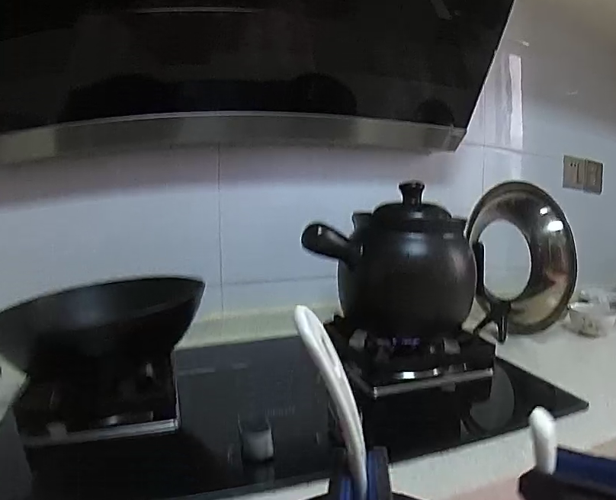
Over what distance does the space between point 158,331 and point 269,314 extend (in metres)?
0.42

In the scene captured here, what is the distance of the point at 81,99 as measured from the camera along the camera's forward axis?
2.191ft

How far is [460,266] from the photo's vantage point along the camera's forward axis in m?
0.64

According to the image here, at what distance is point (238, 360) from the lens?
0.75 metres

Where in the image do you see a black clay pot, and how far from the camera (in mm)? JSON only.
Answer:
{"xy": [410, 262], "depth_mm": 625}

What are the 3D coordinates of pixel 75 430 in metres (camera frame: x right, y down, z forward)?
(-0.289, 0.201, 0.492)

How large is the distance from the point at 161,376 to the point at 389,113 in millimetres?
603

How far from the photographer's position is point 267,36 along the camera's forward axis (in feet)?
2.29

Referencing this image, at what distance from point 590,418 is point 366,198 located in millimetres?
623

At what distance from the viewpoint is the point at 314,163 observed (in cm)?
94.1

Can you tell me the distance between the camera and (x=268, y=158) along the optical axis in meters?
0.91

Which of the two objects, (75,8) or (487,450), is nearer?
(487,450)

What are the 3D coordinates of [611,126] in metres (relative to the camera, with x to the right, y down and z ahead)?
(0.892, -0.427, 1.188)

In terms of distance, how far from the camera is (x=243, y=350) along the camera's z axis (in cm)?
80.2

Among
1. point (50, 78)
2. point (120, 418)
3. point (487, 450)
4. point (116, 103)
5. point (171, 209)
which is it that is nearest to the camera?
point (487, 450)

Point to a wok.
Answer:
(94, 312)

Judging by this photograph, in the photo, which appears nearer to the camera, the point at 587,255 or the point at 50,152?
the point at 50,152

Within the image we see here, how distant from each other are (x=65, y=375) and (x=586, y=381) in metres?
0.75

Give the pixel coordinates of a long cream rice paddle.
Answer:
(334, 366)

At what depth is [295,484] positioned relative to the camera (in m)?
0.41
